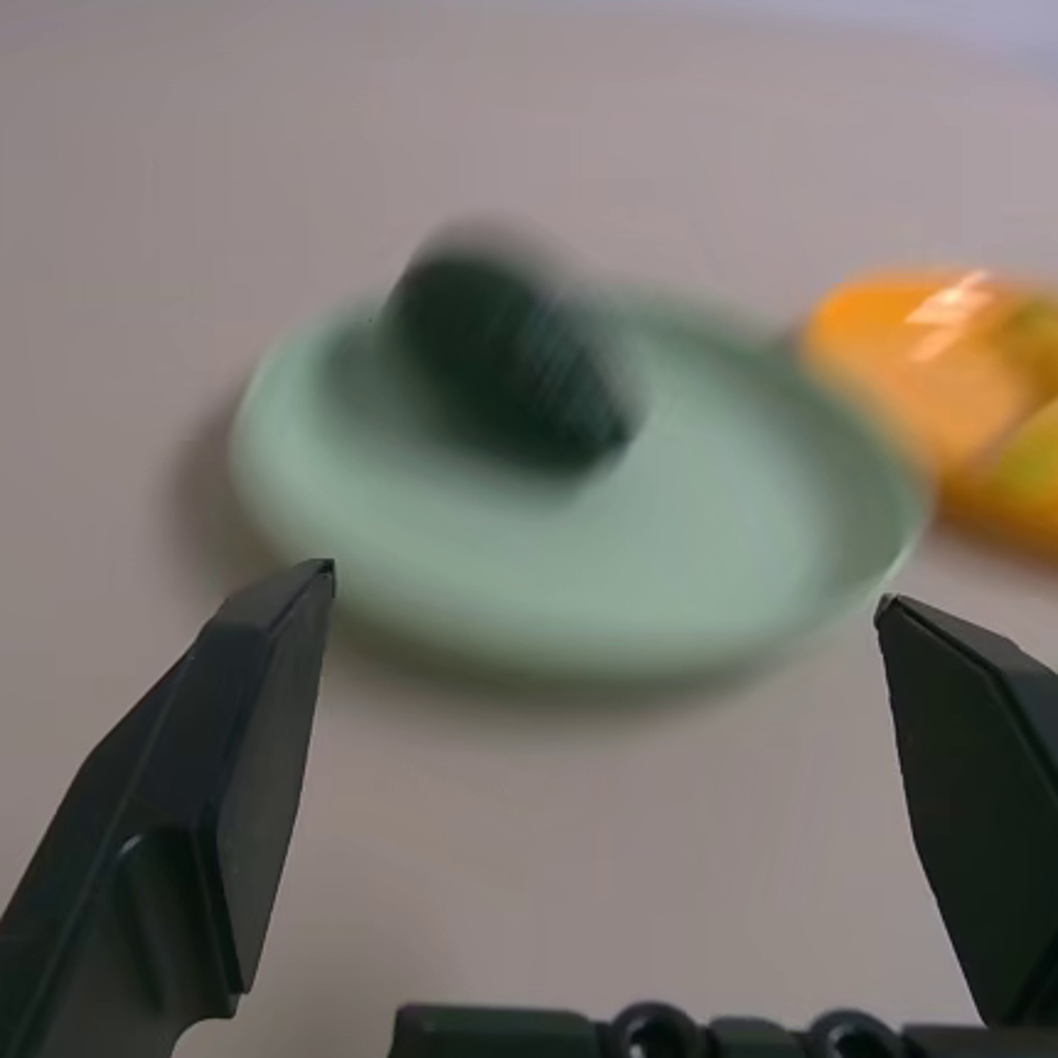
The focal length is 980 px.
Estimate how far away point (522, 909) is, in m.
0.180
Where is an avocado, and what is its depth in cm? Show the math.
Pixel: (510, 350)
Edge pixels: (433, 252), (588, 469)
Size in the image = sqrt((588 - 433)^2 + (469 - 252)^2) = 267 px
Physical size ≈ 7.8 cm
Distance from the camera = focal length * physical size / size in the image = 980 * 7.8 / 267 = 28.6 cm
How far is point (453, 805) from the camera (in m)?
0.197
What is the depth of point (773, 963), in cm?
17.6
